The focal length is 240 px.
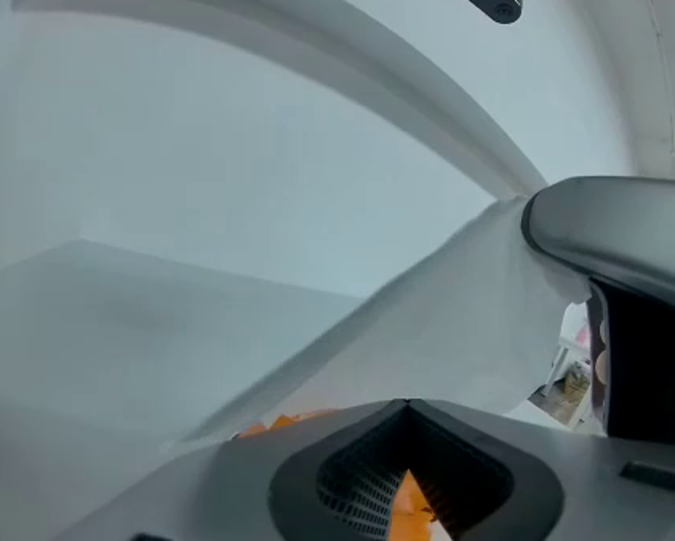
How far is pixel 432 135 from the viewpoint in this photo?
2.458 feet

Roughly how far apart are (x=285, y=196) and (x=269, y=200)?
45mm

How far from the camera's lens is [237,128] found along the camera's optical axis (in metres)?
0.58

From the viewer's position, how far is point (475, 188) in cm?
86.8

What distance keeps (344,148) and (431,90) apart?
1.146ft

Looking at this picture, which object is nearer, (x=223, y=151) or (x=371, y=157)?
(x=223, y=151)

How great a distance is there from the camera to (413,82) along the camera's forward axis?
2.109ft

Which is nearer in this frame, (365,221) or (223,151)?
(223,151)

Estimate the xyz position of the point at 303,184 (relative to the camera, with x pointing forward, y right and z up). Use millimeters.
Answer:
(676, -101, 238)

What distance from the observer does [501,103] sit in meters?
0.61

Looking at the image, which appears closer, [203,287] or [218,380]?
[218,380]

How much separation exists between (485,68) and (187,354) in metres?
1.07

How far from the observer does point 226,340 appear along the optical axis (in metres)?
0.42

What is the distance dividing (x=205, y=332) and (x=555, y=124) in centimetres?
149.4

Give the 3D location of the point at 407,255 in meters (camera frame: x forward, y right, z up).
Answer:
(0.842, 0.248, 0.057)

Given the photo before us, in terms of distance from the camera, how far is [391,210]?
779 millimetres

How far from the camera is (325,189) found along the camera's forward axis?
2.292ft

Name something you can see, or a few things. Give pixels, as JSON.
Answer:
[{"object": "orange pack", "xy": [408, 520]}, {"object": "tissue", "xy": [485, 293]}]
